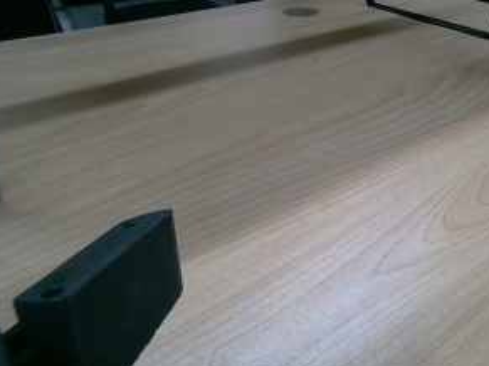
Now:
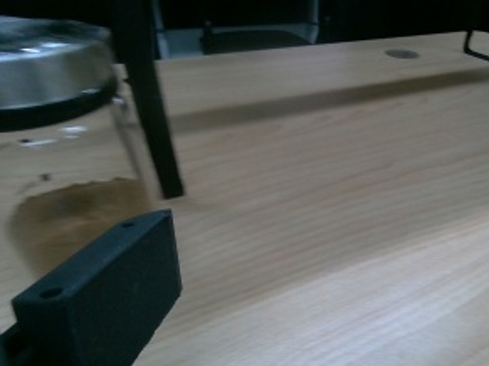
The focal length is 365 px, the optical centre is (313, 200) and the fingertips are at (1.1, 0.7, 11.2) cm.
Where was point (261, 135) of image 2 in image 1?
[117, 118]
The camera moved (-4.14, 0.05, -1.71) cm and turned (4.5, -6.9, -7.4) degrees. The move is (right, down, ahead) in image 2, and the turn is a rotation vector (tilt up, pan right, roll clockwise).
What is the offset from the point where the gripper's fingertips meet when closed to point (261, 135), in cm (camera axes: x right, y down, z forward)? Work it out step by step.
Match in image 1: (117, 118)
Lens distortion: small
Without the rotation = (117, 118) rotated by (-4.5, 6.9, 7.4) degrees = (182, 131)
Parallax in x = 182 - 261 = -79 px
Pixels from centre = 182 - 313 = -131 px
Depth = (focal length × move right - pixels from centre × move ahead) / parallax = (365 × (-4.14) - (-131) × (-1.71)) / (-79) = (-1511.1 - 224.01) / (-79) = -1735.11 / (-79) = 22.0 cm
Right of the camera = (x - centre x) × depth / focal length = (261 - 313) × 22.0 / 365 = -3.1 cm
Down from the camera = (y - centre y) × depth / focal length = (135 - 200) × 22.0 / 365 = -3.9 cm
Offset = (right, down, depth) - fingertips = (-3.1, -3.9, 22.0) - (1.1, 0.7, 11.2) = (-4.2, -4.6, 10.8) cm
Would closing now pinch that exact spot? no
